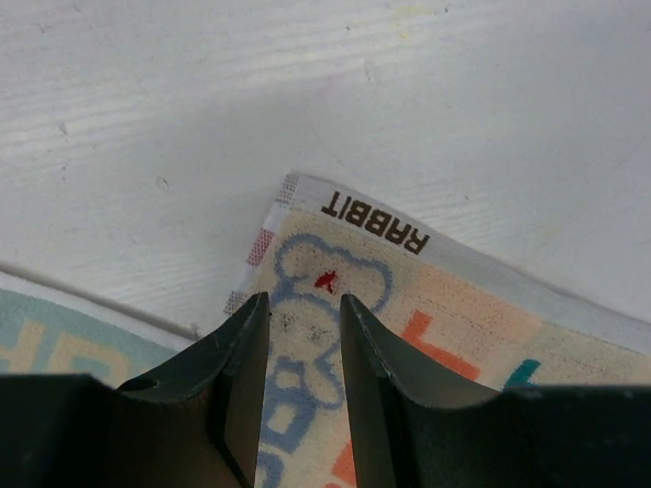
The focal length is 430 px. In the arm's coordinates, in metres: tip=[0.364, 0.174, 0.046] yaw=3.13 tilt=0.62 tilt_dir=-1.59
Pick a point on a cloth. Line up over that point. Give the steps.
Cloth: pixel (495, 325)
Spot straight below the gripper: (304, 274)
Gap right in the image ~ 0.086 m
Gap up in the image ~ -0.026 m
Image right, in the arm's axes = (cos(yaw), sin(yaw)) = (cos(3.13), sin(3.13)) = (-1.000, 0.012)
Image up, in the arm's axes = (-sin(yaw), cos(yaw)) = (-0.012, -1.000)
Move = gap right * image right + gap up * image up = 0.086 * (-1.000, 0.012) + (-0.026) * (-0.012, -1.000) = (-0.086, 0.027) m
Target = tip + move = (0.364, 0.174) + (-0.086, 0.027) = (0.278, 0.201) m
Length of the move = sqrt((-0.086)**2 + 0.027**2) = 0.090 m
Lined up already (within 0.02 m)? 0.090 >= 0.02, so no
